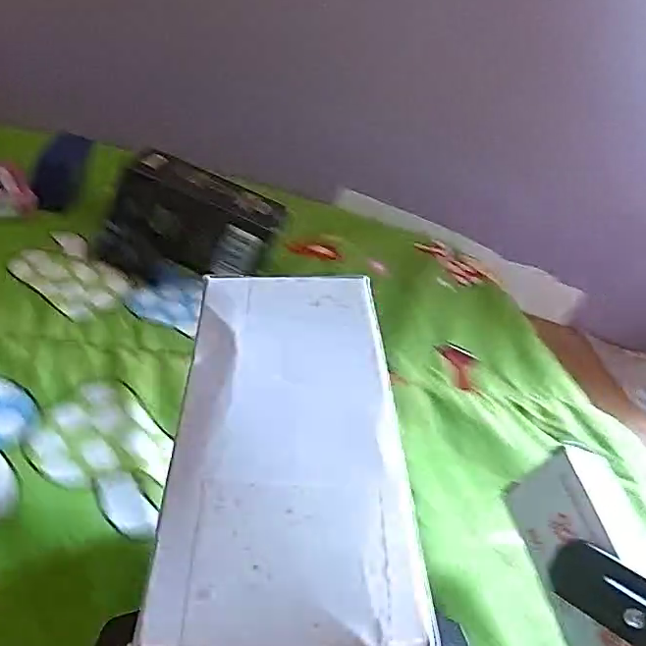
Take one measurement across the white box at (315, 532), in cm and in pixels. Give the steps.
Real size ≈ 3.4 cm
Opposite edges: (157, 532), (416, 532)
Apparent size = 416 - 157 = 259 px
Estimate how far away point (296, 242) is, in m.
0.362
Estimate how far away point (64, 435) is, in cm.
18.7
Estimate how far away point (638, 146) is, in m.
0.453
